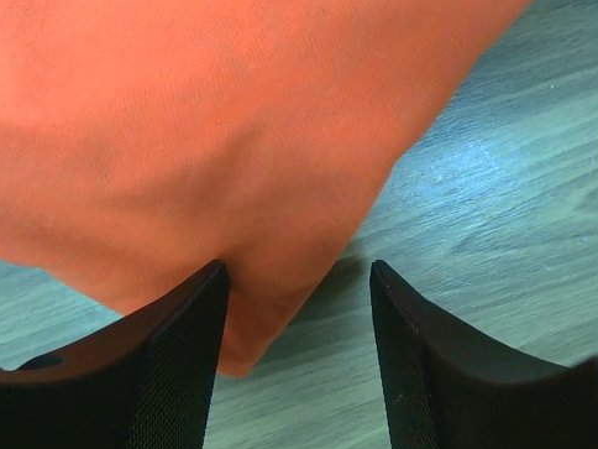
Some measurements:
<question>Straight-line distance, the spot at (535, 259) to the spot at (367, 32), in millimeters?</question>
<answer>It comes to 95 millimeters.</answer>
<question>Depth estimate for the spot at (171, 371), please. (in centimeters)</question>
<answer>Around 9.2 centimeters.</answer>
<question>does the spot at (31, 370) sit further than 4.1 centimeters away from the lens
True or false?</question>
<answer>True.</answer>
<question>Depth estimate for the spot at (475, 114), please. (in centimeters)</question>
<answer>It's about 14.7 centimeters away.</answer>
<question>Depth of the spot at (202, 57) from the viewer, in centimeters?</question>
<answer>Close to 13.3 centimeters.</answer>
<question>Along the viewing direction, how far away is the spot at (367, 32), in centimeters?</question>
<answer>It's roughly 13.2 centimeters from the lens.</answer>
